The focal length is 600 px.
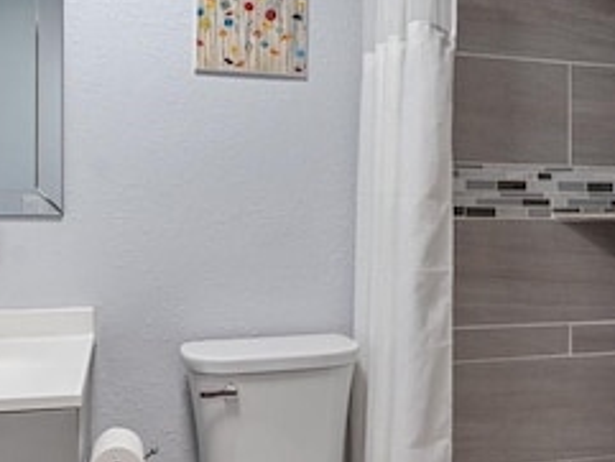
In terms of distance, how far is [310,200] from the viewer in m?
1.61

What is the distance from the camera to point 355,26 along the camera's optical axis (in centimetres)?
166

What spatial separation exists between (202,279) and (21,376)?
1.81ft

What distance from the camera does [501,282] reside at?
177 cm

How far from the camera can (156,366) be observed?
1.47 m

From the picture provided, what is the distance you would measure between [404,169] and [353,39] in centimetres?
47

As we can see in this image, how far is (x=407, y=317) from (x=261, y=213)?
18.0 inches

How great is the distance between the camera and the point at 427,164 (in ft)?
4.52

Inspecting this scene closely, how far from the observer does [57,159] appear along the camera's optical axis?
139 cm

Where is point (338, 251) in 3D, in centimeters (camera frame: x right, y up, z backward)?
(7, -6, -163)

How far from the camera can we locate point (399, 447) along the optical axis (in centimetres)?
138

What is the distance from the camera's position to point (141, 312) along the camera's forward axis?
4.80 feet

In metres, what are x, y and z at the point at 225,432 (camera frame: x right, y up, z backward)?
(-0.19, -0.46, -1.35)

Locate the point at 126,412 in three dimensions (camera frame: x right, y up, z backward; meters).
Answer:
(-0.46, -0.45, -1.45)

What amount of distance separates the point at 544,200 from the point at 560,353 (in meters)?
0.44

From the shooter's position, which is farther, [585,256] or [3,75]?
[585,256]

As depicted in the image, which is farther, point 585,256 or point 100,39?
point 585,256

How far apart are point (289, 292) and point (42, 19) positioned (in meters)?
0.91

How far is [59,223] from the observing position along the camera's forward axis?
4.62 feet

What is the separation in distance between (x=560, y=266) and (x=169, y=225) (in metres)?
1.12

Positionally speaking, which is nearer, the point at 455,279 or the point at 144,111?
the point at 144,111
